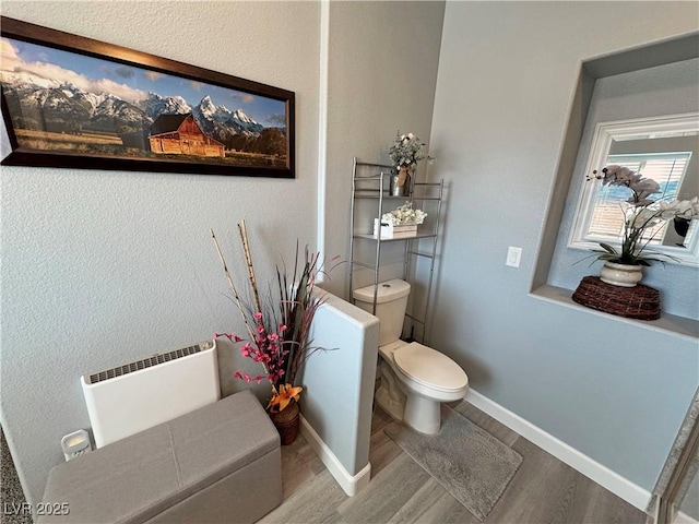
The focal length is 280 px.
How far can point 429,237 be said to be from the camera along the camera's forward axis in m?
2.01

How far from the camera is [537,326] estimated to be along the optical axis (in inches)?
63.7

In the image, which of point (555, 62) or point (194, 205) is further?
point (555, 62)

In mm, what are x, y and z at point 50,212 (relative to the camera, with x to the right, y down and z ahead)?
(-1002, -167, 927)

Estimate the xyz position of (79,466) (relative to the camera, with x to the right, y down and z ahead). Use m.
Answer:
(-0.97, 0.73, 0.99)

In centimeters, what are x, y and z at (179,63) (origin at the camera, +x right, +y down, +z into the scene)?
(-65, -75, 105)

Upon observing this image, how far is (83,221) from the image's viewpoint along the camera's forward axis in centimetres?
98

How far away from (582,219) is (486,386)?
1.22 m

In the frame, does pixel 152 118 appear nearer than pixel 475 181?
Yes

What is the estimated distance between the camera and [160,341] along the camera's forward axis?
3.98 ft

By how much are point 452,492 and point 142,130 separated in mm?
2122

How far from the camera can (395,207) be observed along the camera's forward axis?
1.94 m

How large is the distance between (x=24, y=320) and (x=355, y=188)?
150 centimetres

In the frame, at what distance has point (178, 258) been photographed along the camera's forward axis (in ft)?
3.91

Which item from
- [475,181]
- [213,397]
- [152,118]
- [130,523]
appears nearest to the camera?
[130,523]

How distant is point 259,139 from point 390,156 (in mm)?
790

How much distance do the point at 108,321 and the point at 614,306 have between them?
228cm

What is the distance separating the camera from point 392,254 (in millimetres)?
2012

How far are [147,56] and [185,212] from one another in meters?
0.56

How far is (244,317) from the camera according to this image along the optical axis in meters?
1.41

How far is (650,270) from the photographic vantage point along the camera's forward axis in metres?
1.43

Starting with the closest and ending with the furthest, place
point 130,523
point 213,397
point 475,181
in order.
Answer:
1. point 130,523
2. point 213,397
3. point 475,181

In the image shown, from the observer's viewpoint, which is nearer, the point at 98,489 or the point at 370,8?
the point at 98,489
